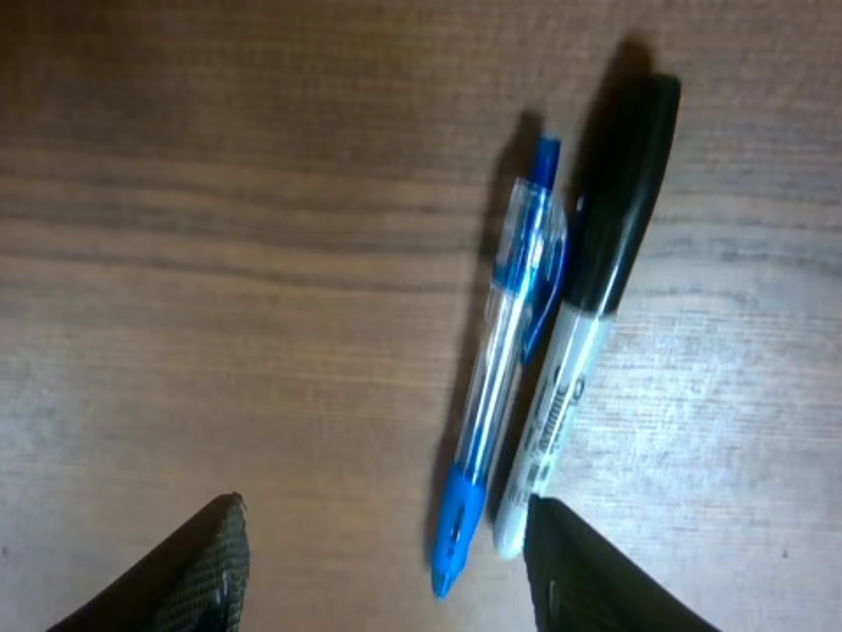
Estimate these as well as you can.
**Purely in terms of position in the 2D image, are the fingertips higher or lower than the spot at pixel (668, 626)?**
The fingertips are higher in the 2D image.

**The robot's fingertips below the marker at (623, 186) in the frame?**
Yes.

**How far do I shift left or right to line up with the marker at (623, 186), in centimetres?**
Roughly 4.8 centimetres to the right for the marker at (623, 186).

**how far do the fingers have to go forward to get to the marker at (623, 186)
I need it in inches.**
Roughly 1.8 inches ahead of the tips.

